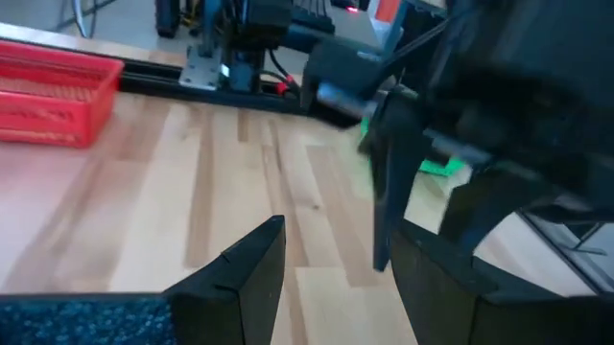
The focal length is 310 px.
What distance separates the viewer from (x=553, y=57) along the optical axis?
4.28 inches

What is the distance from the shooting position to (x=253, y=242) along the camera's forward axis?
0.269 feet

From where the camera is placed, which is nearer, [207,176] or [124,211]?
[124,211]

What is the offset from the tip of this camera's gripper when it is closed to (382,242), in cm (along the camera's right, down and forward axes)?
(2.9, 1.7, 5.8)

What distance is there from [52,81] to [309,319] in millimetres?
377

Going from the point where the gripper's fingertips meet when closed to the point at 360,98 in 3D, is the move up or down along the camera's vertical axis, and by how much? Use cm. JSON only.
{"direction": "up", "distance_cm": 5.9}

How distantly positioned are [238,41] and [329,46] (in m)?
0.28

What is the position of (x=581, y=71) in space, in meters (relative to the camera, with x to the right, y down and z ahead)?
(0.096, -0.037, 0.109)

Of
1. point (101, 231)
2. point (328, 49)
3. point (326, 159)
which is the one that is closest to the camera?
point (328, 49)

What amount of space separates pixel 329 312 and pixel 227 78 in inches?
13.61

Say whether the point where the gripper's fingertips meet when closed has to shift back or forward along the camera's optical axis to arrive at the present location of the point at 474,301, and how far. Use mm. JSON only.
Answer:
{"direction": "back", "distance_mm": 50}

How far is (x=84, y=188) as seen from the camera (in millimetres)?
265

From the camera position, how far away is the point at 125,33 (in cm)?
261.0

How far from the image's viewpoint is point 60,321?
36 millimetres

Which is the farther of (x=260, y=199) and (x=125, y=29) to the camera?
(x=125, y=29)

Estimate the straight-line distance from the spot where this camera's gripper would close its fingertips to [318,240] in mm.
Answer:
181

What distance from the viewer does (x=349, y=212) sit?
0.33 meters

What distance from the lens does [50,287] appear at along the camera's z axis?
7.70 inches

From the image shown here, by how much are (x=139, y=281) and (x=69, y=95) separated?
0.872 ft

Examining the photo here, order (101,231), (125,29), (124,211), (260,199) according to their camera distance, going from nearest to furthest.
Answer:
(101,231)
(124,211)
(260,199)
(125,29)

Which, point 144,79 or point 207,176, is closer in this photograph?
point 207,176

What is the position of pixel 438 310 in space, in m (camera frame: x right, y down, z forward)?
(0.030, 0.032, 0.073)

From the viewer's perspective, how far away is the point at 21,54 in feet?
1.09

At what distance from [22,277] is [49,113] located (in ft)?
0.49

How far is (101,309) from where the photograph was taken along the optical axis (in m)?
0.04

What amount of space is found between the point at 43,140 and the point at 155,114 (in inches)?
4.69

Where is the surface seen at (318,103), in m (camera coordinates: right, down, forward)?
(0.005, -0.042, 0.183)
